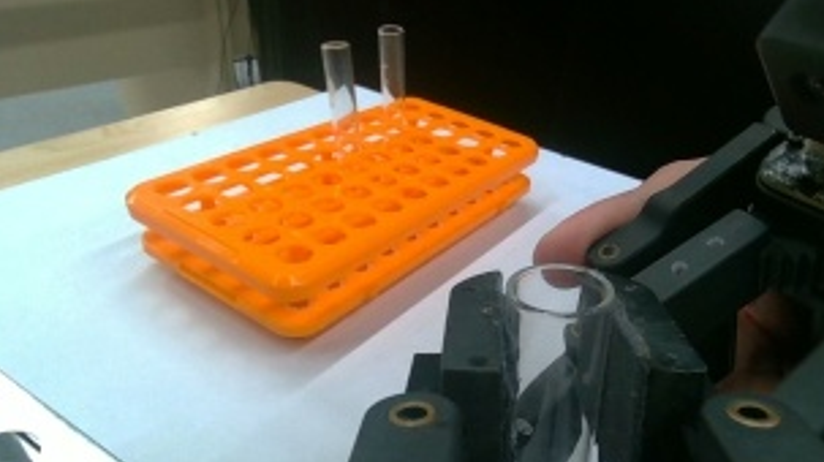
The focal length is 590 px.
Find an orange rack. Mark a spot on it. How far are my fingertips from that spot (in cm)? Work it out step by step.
Where the fingertips would meet: at (538, 325), depth ≈ 11.2 cm
Orange rack: at (300, 221), depth ≈ 30.5 cm
Forward = object depth - fingertip depth = 30.5 - 11.2 = 19.3 cm
Right of the fingertips ≈ -10.6 cm
Down from the fingertips ≈ -5.1 cm
Straight-line distance = √(forward² + right² + down²) = √(19.3² + (-10.6)² + (-5.1)²) = 22.6 cm
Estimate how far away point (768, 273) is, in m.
0.127
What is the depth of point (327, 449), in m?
0.250
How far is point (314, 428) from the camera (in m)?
0.259
